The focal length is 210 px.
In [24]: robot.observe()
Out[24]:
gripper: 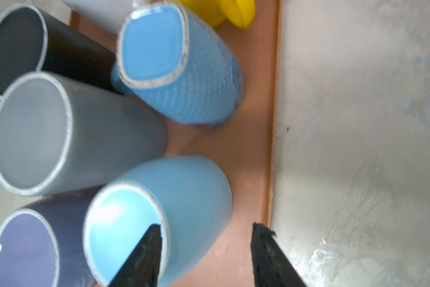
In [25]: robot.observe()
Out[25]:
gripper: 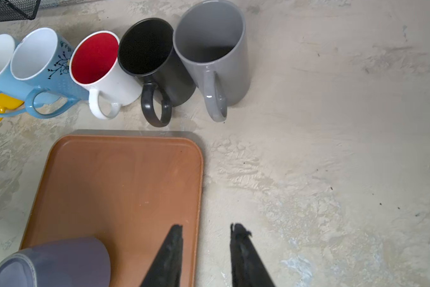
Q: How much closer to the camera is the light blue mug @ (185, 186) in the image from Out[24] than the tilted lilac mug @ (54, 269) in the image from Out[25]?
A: 7.8 cm.
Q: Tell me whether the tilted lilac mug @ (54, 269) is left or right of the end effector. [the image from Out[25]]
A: Left.
